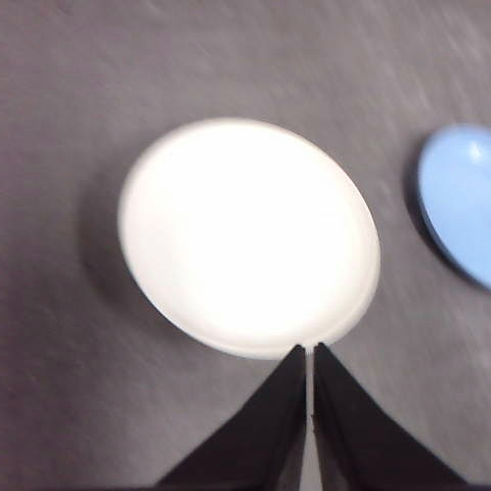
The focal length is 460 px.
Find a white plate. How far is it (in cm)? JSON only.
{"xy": [249, 235], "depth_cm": 37.7}
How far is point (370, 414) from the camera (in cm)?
8.5
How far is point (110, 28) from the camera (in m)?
0.411
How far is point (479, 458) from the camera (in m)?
0.374
